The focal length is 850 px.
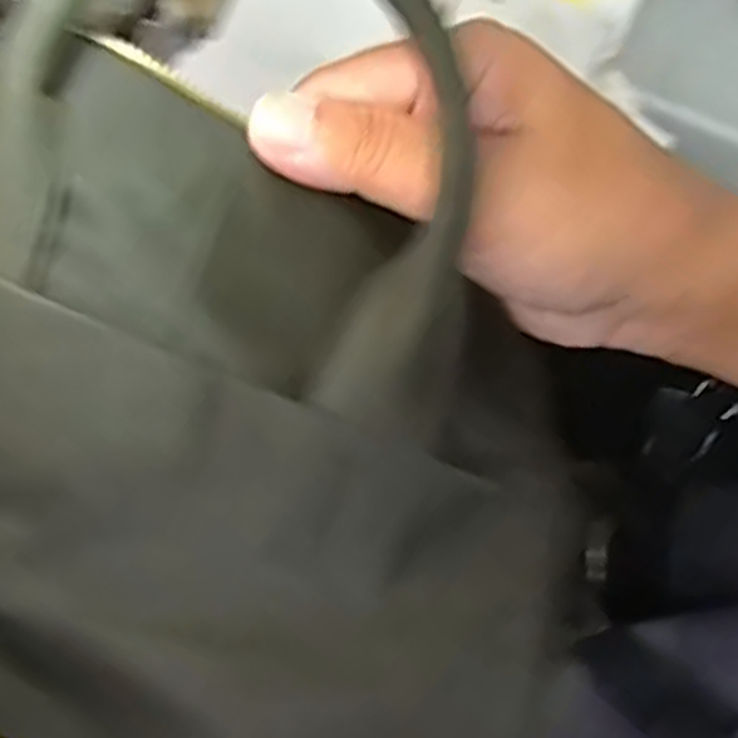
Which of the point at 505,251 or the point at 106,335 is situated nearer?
the point at 106,335

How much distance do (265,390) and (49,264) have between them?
6.1cm

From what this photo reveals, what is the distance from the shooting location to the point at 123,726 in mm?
188

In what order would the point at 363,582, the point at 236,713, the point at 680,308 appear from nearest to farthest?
the point at 236,713, the point at 363,582, the point at 680,308

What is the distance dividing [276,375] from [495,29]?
0.373 ft

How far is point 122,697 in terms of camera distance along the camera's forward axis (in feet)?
0.624

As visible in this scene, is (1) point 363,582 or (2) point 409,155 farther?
(2) point 409,155

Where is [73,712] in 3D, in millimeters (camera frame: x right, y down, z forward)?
(-73, 84, 194)

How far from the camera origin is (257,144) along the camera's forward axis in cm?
23.4

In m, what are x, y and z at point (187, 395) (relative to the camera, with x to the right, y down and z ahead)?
(-0.046, 0.008, 0.213)

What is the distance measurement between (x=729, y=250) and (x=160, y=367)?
15.7 centimetres

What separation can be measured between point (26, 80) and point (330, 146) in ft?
0.241

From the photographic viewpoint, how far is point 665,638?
1.460 ft

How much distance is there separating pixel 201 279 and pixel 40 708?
115 mm

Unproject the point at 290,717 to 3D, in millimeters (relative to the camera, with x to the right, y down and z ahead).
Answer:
(-18, 80, 185)

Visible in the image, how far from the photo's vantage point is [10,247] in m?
0.207

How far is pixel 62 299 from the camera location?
211 millimetres

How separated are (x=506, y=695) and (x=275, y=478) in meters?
0.081

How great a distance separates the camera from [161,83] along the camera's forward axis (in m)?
0.234

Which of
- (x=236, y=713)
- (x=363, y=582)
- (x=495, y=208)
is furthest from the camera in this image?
(x=495, y=208)

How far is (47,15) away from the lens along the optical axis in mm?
206

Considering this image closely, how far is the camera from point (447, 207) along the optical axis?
217 millimetres
